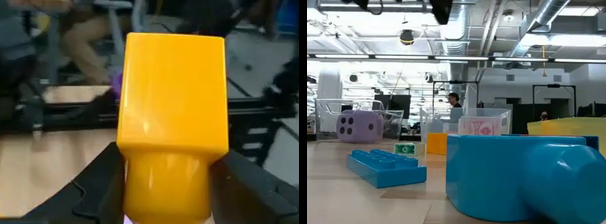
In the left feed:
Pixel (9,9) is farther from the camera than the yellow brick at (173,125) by 37.6 cm.
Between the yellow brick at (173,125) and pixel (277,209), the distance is 4.0 cm.
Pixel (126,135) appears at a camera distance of 9.2 cm.
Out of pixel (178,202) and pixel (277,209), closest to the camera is pixel (277,209).
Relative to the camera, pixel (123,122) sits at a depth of 9.4 cm.
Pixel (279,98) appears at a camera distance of 71.4 cm.
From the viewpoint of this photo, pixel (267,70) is 357.3 cm away.
